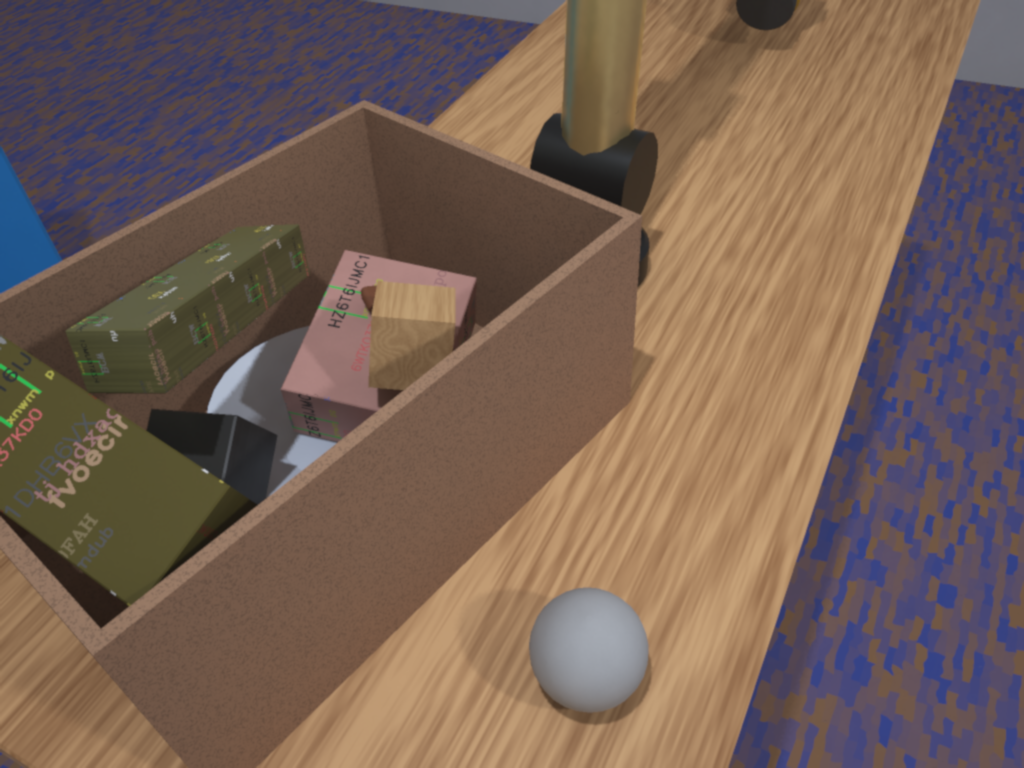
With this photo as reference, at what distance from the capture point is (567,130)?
2.168ft

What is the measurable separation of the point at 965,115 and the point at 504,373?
281.3cm

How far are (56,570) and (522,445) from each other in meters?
0.324

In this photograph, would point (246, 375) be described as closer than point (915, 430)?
Yes

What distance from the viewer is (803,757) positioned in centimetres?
137.8

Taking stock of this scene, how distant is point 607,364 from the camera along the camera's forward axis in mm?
593

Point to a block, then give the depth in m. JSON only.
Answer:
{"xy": [409, 332], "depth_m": 0.515}

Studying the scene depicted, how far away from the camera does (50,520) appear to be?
1.270ft

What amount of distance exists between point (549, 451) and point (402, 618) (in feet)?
0.482

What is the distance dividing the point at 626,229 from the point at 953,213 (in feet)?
7.272

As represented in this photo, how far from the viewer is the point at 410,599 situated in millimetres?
526

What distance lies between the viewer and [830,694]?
4.749 ft

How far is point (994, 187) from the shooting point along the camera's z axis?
245.4cm

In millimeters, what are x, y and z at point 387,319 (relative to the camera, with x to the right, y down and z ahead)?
(-74, -38, 509)

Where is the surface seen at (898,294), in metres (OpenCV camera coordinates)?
(0.974, -0.225, 2.152)

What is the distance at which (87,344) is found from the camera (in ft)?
1.413

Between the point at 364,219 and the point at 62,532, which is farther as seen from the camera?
the point at 364,219

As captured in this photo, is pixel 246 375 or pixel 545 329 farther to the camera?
pixel 246 375
